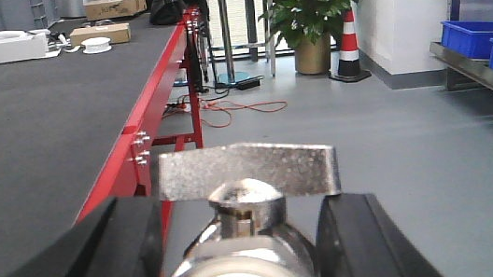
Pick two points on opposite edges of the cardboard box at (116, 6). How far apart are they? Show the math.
Actual size ~ 30.2 cm
Endpoints: (86, 12), (145, 2)
Apparent size = sqrt((145 - 86)**2 + (12 - 2)**2) = 60 px
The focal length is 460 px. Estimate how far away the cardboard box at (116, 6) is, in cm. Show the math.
Distance = focal length * actual size / apparent size = 460 * 30.2 / 60 = 231.5 cm
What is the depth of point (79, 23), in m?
2.25
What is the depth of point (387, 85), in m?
3.02
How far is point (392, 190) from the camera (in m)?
1.96
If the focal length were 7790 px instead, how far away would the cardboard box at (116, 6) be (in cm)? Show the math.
Distance = focal length * actual size / apparent size = 7790 * 30.2 / 60 = 3921.0 cm
